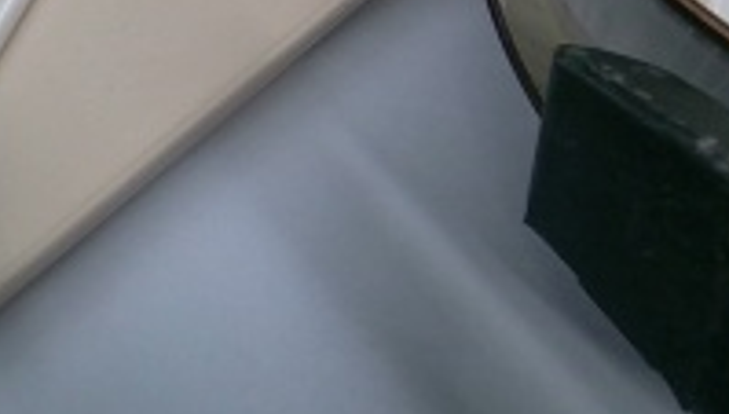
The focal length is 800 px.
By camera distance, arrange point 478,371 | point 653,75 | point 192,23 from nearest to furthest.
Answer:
point 653,75 → point 478,371 → point 192,23

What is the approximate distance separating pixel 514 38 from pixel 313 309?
0.194 feet

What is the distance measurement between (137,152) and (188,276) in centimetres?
2.7

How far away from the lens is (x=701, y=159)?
80 millimetres

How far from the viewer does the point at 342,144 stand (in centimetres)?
16.3

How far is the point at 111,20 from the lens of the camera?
0.549 feet

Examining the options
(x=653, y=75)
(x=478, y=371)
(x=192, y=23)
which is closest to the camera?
(x=653, y=75)

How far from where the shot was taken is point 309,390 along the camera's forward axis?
14.4cm

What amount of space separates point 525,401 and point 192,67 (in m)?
0.09

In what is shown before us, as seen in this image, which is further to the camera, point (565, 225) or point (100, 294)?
point (100, 294)

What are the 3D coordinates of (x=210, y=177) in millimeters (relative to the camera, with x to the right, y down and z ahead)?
(-32, -6, 161)

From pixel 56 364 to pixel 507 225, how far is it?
0.290 feet

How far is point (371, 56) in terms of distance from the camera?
0.554 feet

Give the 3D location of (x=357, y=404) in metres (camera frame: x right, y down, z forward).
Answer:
(-0.002, 0.034, 0.142)

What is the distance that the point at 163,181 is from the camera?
0.16 meters

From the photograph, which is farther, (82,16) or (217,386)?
(82,16)

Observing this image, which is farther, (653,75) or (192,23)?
(192,23)

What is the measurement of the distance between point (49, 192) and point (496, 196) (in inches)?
3.44

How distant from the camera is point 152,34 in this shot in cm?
16.5

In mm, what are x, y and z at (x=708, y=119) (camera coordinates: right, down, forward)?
(33, -9, 85)

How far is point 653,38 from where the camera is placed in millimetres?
89

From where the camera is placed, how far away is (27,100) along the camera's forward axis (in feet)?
0.53
